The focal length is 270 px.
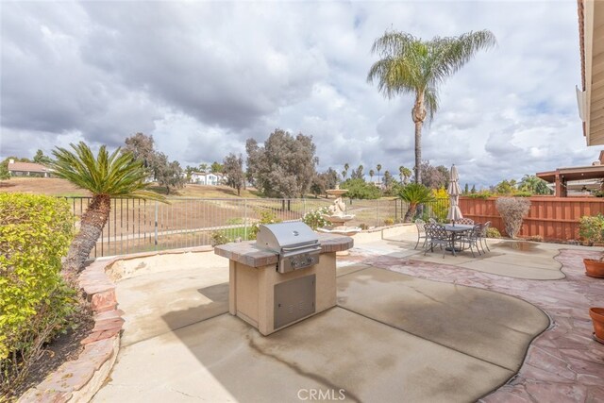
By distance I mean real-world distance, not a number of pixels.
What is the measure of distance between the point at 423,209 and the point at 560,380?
12.8 meters

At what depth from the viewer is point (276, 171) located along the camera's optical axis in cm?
3228

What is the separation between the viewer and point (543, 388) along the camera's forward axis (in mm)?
2270

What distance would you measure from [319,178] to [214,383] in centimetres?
4232

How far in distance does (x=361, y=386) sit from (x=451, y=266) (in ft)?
17.1

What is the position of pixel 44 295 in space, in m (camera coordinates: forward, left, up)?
(2.17, 2.10, -0.77)

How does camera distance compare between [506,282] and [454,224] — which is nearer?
[506,282]

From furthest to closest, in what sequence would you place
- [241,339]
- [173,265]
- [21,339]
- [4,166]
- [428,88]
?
[4,166] > [428,88] > [173,265] > [241,339] > [21,339]

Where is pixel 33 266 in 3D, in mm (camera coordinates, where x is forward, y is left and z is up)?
(2035, 2057, -499)

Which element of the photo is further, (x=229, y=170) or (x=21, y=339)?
(x=229, y=170)

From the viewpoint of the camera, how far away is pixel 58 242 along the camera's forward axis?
8.01 ft

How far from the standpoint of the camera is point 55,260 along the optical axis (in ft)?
7.90

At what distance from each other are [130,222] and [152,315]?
15.7 m

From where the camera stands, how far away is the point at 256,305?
3.34 meters

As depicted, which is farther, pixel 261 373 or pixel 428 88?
pixel 428 88

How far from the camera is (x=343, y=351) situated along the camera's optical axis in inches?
113

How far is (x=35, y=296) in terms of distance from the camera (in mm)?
2086

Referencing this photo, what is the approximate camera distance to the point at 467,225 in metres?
9.06

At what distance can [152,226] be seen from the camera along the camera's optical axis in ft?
49.1

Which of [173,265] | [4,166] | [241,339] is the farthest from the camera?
[4,166]

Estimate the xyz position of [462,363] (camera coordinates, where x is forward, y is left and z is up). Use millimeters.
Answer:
(2648, -1604, -1618)

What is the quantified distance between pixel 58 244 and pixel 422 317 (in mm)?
4273

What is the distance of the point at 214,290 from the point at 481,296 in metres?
4.59
